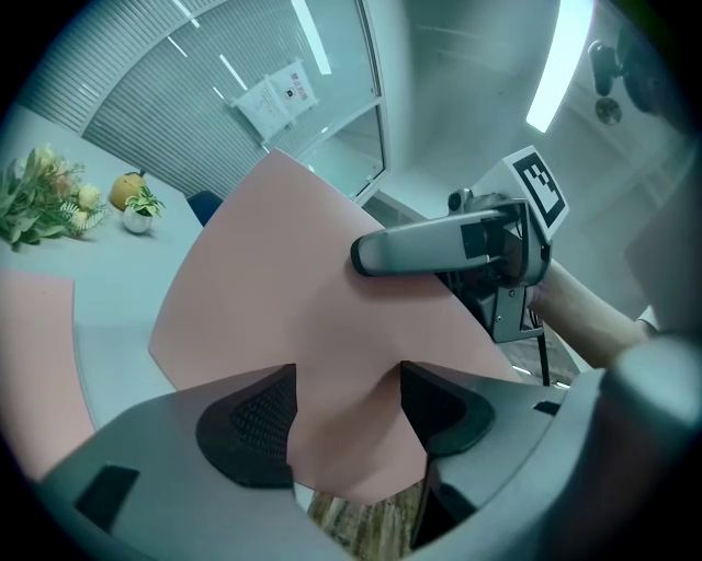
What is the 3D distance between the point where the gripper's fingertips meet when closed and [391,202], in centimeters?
242.9

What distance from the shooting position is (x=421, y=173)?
202.6 cm

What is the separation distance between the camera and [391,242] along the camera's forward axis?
81 millimetres

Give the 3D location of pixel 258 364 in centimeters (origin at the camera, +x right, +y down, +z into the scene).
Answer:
(-5.5, 4.9, 8.8)

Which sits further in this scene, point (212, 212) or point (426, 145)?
point (426, 145)

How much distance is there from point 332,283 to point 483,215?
0.10m

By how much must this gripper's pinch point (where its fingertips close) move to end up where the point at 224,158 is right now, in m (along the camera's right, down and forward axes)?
(-0.740, -0.792, 0.583)

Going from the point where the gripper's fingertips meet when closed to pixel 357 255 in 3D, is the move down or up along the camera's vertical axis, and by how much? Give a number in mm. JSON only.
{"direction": "up", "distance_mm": 69}

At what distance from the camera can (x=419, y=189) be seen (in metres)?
1.98

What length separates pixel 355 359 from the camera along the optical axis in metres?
0.09

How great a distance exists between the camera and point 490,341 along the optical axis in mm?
103

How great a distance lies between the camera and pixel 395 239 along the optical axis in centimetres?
8.1

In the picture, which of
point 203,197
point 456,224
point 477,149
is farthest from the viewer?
point 477,149

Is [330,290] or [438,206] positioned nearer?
[330,290]

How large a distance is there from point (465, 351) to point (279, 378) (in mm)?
120

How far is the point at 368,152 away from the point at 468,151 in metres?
1.67

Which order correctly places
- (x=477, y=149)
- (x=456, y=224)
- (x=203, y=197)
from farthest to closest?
(x=477, y=149) → (x=203, y=197) → (x=456, y=224)

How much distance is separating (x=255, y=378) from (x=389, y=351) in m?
0.07

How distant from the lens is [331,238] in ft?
0.31

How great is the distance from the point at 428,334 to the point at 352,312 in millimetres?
51

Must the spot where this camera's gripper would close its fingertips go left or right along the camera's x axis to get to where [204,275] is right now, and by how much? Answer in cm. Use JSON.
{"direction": "left", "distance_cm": 10.1}

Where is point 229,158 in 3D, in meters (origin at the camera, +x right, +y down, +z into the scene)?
(-0.712, -0.751, 0.718)

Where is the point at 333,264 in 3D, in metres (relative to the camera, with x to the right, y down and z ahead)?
(-0.009, -0.011, 0.095)

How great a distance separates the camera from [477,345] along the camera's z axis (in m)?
0.10

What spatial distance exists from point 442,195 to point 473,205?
239.6cm

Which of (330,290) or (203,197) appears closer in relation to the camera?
(330,290)

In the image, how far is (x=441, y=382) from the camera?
5.8cm
